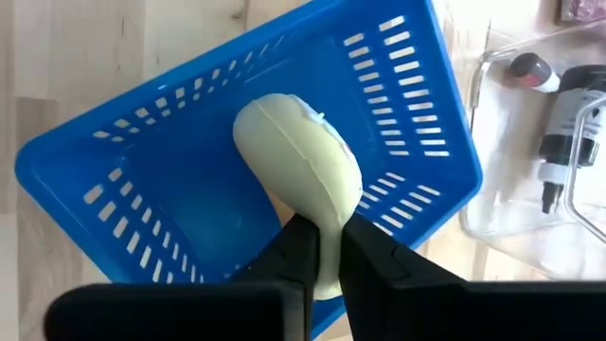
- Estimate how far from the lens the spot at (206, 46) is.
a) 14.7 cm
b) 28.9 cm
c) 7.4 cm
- a) 14.7 cm
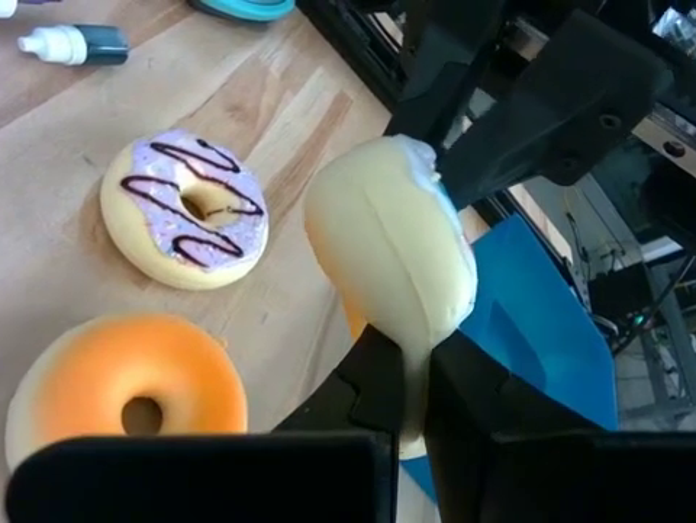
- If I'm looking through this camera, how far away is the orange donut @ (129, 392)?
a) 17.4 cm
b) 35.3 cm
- a) 17.4 cm
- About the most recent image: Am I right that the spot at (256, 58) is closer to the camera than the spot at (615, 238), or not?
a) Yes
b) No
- a) Yes
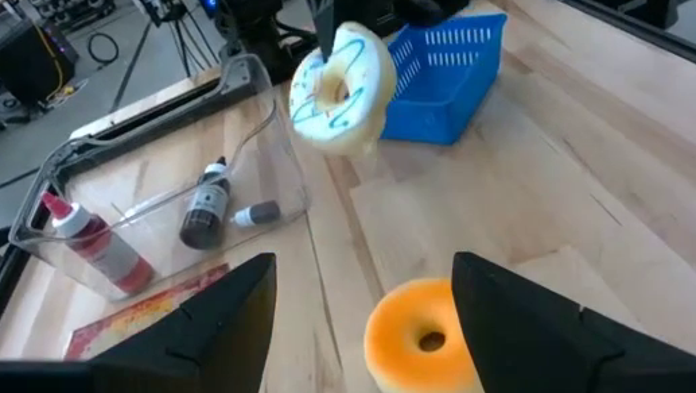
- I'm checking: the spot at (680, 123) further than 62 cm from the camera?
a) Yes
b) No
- b) No
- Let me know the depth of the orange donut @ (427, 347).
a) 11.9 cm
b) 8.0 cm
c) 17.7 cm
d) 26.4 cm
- d) 26.4 cm
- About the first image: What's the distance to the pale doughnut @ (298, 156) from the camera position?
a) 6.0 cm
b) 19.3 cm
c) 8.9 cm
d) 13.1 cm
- c) 8.9 cm
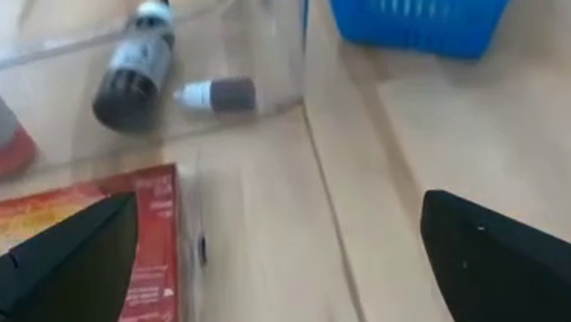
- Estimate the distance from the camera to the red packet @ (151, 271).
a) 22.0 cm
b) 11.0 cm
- a) 22.0 cm
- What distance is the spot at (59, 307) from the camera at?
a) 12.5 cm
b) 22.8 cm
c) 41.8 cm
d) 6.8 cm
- d) 6.8 cm
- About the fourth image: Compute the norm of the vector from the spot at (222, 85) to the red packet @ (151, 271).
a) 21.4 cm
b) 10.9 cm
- b) 10.9 cm
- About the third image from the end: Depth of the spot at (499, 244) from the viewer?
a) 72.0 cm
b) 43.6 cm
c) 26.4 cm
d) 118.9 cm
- b) 43.6 cm
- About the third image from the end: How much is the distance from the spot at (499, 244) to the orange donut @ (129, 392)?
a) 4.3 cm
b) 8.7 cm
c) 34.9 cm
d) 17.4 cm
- c) 34.9 cm
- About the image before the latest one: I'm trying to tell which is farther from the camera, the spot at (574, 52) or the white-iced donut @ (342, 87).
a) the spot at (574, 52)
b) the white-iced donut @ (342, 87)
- a) the spot at (574, 52)
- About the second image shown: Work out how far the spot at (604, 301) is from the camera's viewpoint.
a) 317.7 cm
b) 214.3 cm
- a) 317.7 cm
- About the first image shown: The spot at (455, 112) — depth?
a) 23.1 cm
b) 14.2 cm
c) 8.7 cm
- b) 14.2 cm
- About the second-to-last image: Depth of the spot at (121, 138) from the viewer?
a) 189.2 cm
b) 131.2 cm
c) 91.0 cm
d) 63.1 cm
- d) 63.1 cm
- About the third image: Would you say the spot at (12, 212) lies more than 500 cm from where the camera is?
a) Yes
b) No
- b) No
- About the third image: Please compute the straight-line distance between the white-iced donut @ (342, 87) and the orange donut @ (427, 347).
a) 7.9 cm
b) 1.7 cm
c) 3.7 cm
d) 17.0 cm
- d) 17.0 cm
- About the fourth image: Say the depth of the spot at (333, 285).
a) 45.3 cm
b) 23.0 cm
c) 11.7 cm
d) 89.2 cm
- b) 23.0 cm
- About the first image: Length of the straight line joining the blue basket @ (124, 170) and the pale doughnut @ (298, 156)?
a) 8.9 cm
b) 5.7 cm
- a) 8.9 cm
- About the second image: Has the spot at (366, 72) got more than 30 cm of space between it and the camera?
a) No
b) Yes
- b) Yes
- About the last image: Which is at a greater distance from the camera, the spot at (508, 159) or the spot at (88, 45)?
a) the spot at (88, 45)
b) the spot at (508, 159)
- b) the spot at (508, 159)
